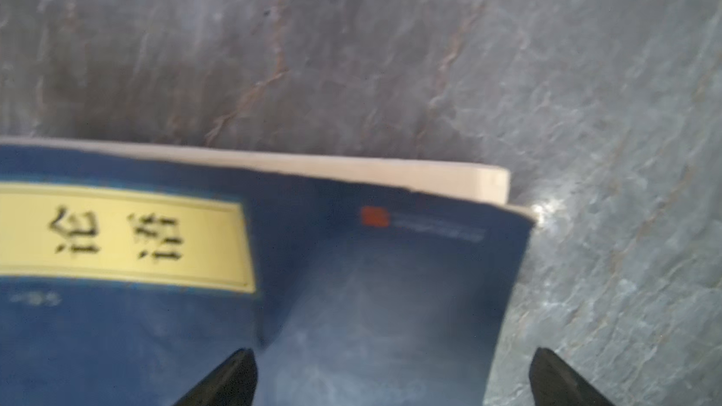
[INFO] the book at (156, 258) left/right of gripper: Left.
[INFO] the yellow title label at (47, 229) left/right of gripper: Left.
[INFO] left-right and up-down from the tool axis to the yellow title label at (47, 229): 11.0 cm to the left, 3.7 cm up.
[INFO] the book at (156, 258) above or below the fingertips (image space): Above.
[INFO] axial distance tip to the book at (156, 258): 1.8 cm.
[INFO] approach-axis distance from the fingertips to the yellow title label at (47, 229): 1.9 cm.
